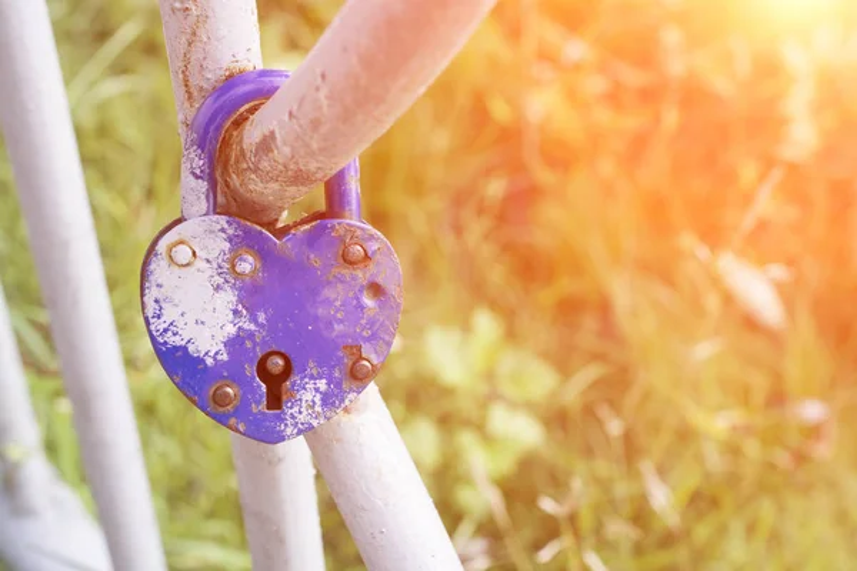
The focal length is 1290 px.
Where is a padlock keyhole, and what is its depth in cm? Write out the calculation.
Pixel: (273, 377)
Edge pixels: (273, 410), (274, 351)
Span in the image = sqrt((274 - 273)^2 + (410 - 351)^2) = 59 px
Physical span ≈ 1.5 cm
Depth = focal length * physical span / span in the image = 1290 * 1.5 / 59 = 32.8 cm
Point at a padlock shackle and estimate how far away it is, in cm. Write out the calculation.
Pixel: (214, 130)
Edge pixels: (192, 122), (359, 197)
Span in the image = sqrt((359 - 192)^2 + (197 - 122)^2) = 183 px
Physical span ≈ 4.6 cm
Depth = focal length * physical span / span in the image = 1290 * 4.6 / 183 = 32.4 cm
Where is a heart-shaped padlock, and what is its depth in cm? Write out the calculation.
Pixel: (270, 296)
Edge pixels: (227, 82), (296, 436)
Span in the image = sqrt((296 - 227)^2 + (436 - 82)^2) = 361 px
Physical span ≈ 9.2 cm
Depth = focal length * physical span / span in the image = 1290 * 9.2 / 361 = 32.9 cm
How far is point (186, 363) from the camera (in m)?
0.330
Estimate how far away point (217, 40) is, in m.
0.327
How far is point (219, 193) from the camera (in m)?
0.330
